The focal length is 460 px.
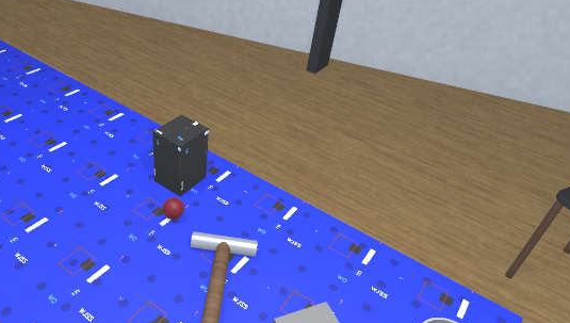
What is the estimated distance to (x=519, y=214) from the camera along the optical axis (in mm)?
2382

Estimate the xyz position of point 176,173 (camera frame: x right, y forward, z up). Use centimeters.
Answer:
(-20.3, 83.0, -2.2)

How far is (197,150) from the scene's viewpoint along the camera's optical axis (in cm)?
84.3

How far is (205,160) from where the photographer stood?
34.76 inches

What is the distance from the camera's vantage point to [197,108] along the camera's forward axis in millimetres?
2734

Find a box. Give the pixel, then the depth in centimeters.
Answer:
(180,154), 79.7 centimeters

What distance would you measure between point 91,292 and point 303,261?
0.345 metres

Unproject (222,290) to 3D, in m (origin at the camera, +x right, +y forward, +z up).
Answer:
(-0.097, 0.687, -0.195)

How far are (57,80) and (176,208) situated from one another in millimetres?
601

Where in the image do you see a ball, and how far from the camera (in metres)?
(173, 208), 0.786 metres

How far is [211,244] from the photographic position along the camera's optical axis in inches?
29.69

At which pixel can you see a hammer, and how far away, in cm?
(211, 311), 65.0 cm

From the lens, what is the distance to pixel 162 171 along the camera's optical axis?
851 mm

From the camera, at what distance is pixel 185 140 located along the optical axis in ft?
2.630

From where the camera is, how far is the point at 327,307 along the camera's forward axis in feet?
2.179
